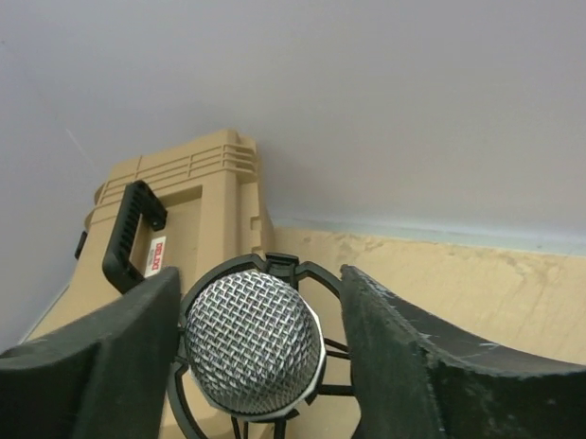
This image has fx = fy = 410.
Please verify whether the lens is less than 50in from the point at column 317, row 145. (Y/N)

Y

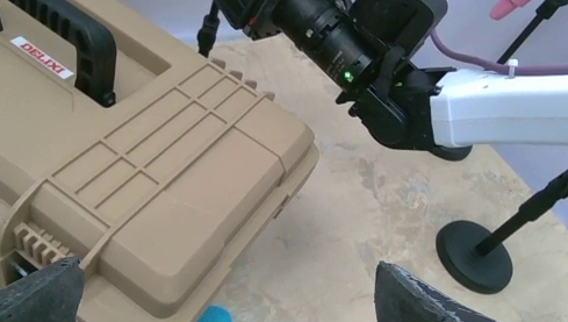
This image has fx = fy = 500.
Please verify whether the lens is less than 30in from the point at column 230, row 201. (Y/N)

Y

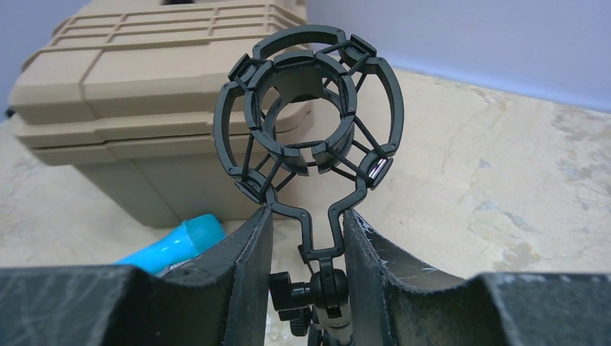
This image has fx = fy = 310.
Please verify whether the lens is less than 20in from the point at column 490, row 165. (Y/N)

Y

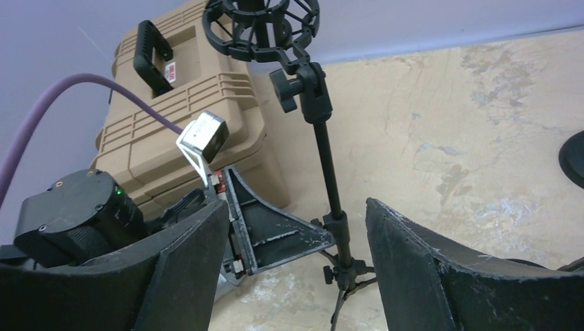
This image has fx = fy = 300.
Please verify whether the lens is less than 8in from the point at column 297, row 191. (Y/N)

N

